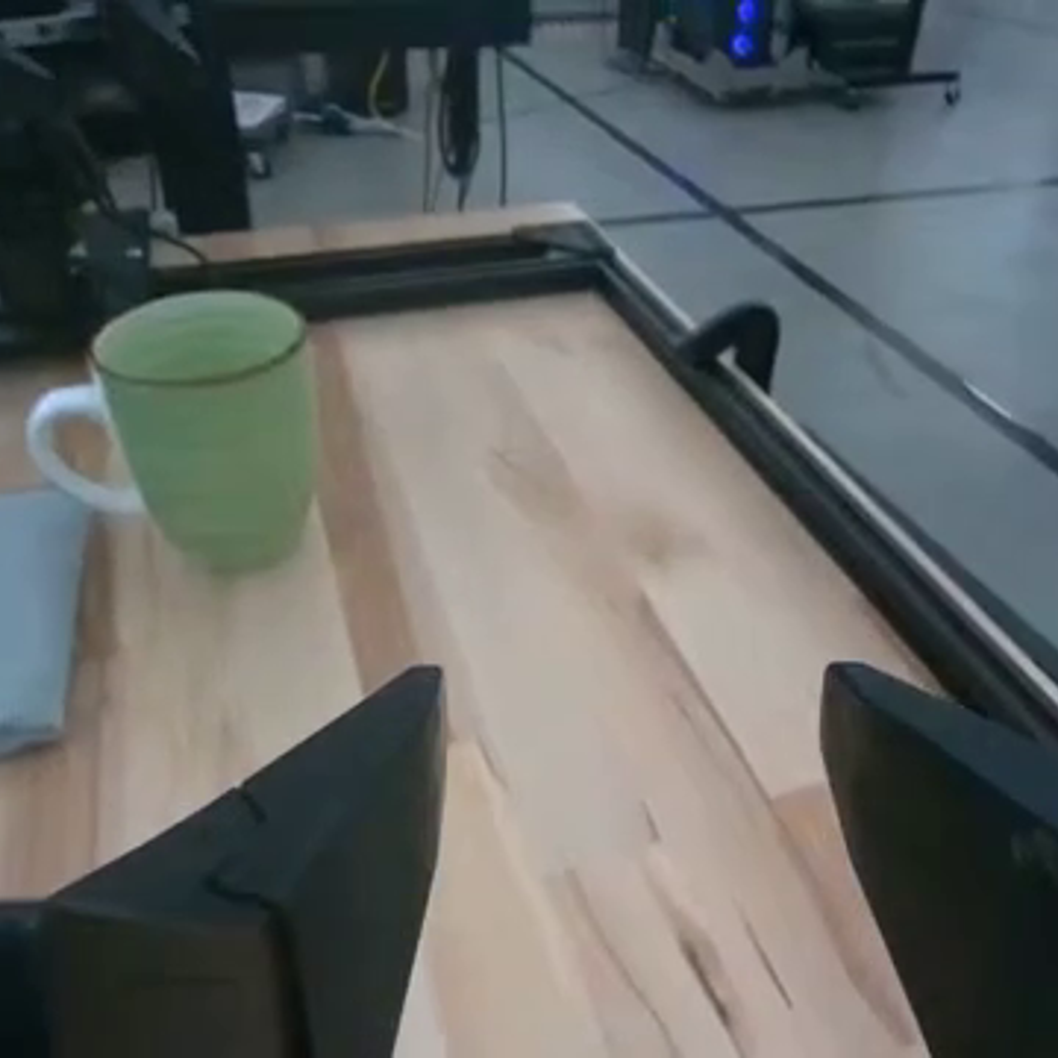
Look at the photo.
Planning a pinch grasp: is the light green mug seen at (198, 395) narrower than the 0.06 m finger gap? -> Nope
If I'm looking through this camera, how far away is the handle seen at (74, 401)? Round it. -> Around 0.39 m
